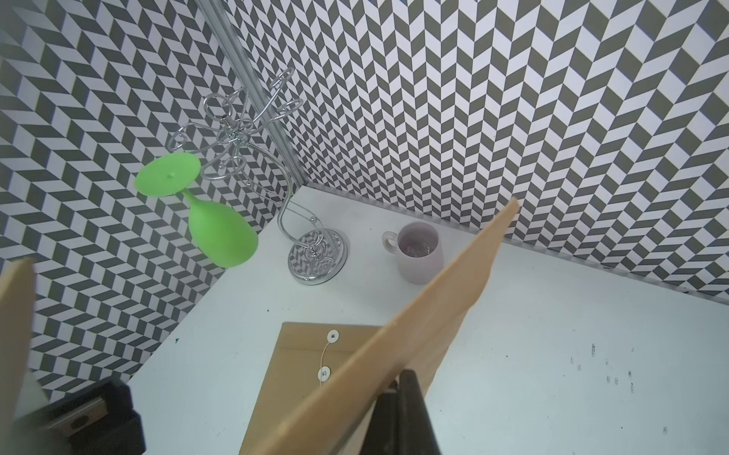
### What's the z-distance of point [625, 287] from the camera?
Somewhere near 0.468 meters.

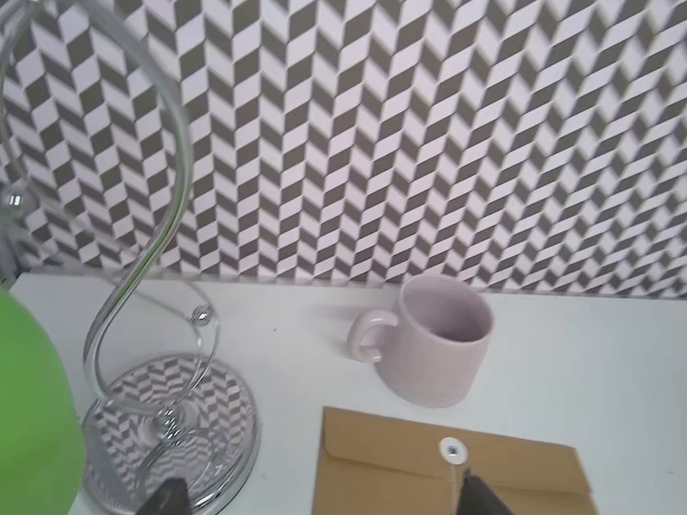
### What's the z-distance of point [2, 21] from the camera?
Somewhere near 0.314 meters.

